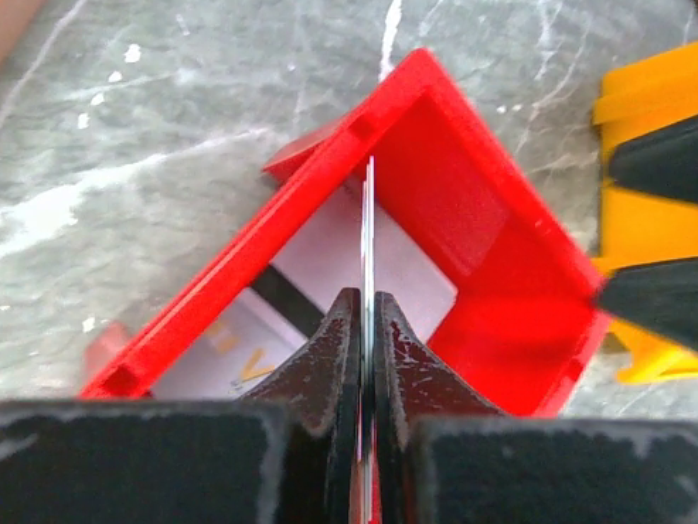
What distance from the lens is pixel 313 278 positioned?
0.217 meters

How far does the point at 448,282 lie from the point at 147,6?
16.6 cm

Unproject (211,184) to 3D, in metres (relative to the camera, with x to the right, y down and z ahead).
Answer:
(-0.052, -0.030, 0.214)

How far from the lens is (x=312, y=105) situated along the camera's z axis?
0.232 metres

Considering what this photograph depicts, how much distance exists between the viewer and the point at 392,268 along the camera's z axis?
237mm

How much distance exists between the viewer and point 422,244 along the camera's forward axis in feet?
0.790

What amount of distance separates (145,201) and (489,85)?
174 millimetres

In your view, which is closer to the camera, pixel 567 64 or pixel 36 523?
pixel 36 523

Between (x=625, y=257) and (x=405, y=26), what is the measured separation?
16.3 centimetres

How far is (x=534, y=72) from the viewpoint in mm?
286

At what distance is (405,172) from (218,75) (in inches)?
3.26

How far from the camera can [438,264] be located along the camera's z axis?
0.246 metres

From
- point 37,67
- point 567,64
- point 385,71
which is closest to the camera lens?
point 37,67

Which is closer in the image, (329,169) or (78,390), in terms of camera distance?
(329,169)

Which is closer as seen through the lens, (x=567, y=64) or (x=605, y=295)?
(x=605, y=295)

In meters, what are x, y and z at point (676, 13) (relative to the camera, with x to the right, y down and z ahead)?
(0.213, -0.161, 0.340)

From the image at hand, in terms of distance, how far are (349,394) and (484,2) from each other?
0.252 metres

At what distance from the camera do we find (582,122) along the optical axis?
301 millimetres

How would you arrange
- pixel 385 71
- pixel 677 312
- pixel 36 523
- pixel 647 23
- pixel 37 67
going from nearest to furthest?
1. pixel 36 523
2. pixel 677 312
3. pixel 37 67
4. pixel 385 71
5. pixel 647 23

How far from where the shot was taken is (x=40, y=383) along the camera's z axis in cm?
19.0

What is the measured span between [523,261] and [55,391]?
169 millimetres

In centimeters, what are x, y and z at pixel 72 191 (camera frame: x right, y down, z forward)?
(-9.5, -2.4, 19.4)

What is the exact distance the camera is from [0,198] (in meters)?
0.185
